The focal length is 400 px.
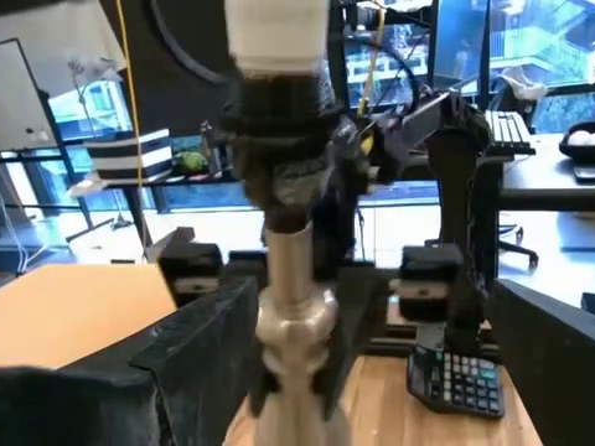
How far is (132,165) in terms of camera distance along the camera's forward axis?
2.34 m

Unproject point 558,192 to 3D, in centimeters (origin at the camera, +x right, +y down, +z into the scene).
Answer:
(56.1, -6.5, 81.7)

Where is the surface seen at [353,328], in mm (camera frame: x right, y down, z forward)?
(29, 54, 202)

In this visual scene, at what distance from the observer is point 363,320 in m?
0.21

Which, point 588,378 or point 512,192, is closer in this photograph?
point 588,378

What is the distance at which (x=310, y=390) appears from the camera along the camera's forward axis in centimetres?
18.8

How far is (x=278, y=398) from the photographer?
189 millimetres

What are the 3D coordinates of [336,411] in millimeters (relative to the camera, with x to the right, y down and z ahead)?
(20, 94, 197)

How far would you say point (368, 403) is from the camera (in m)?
0.64

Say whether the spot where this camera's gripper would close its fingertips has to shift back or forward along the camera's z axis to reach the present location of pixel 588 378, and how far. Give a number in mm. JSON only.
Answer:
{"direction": "back", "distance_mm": 44}

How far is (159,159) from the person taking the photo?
2423 millimetres

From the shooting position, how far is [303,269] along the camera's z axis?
174 mm

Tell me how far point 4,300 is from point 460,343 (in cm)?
113.3

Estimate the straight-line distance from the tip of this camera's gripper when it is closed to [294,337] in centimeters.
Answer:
7.8

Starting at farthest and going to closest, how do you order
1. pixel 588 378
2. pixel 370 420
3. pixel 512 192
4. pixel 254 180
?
pixel 512 192 → pixel 370 420 → pixel 254 180 → pixel 588 378

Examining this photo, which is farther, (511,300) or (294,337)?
(294,337)

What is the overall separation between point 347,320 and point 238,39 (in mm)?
140

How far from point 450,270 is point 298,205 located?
4.31 inches

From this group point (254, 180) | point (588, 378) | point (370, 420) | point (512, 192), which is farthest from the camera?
point (512, 192)

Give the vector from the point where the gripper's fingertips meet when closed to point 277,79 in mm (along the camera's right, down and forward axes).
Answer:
(-25, -68, 28)

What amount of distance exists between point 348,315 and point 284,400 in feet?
0.17

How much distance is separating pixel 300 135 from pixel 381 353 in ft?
2.19

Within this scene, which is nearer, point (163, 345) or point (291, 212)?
point (163, 345)

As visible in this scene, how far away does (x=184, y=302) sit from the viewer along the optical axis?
240 millimetres

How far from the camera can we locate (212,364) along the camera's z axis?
82 millimetres

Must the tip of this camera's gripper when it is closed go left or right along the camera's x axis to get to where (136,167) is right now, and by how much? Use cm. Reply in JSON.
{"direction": "left", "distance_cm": 92.0}

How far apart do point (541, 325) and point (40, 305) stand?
3.919 ft
